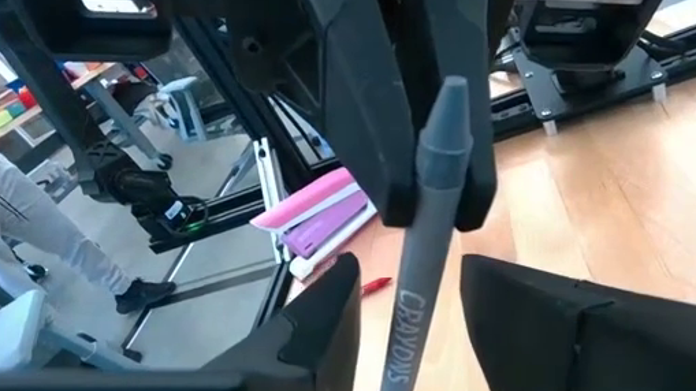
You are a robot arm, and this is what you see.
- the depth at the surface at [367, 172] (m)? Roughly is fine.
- It's 0.07 metres away.
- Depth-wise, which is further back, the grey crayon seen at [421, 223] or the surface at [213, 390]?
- Farther: the grey crayon seen at [421, 223]
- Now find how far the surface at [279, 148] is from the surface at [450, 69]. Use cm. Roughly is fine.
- Straight line: 49 centimetres.
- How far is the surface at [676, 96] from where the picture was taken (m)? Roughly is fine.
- Somewhere near 0.41 metres.
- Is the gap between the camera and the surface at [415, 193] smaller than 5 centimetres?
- no
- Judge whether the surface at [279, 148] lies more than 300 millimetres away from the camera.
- yes
